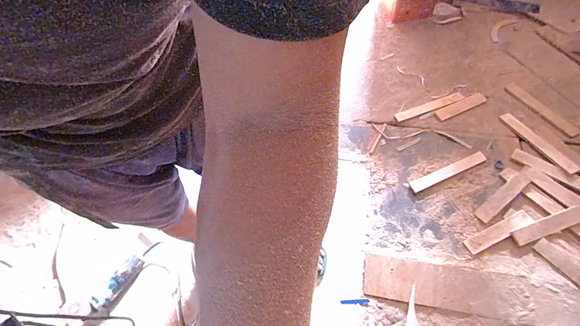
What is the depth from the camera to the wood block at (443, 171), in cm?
120.3
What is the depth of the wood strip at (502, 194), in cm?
109.6
